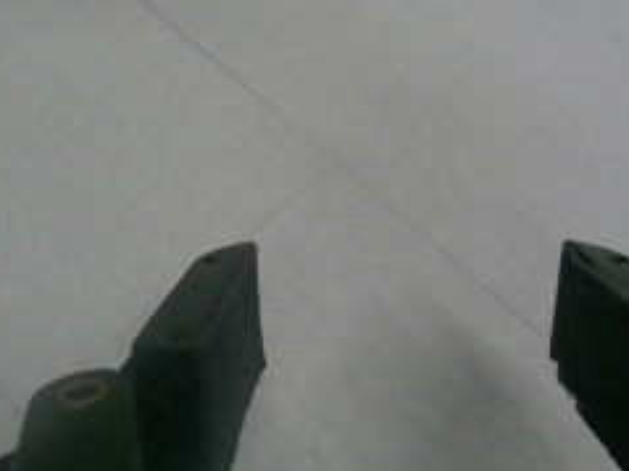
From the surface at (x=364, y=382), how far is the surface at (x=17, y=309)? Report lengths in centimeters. 8.1cm.
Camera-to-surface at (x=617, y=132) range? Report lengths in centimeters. 15.6cm.
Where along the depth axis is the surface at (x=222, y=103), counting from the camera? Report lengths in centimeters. 16.3cm.
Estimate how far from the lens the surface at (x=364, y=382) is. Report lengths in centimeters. 12.3cm.
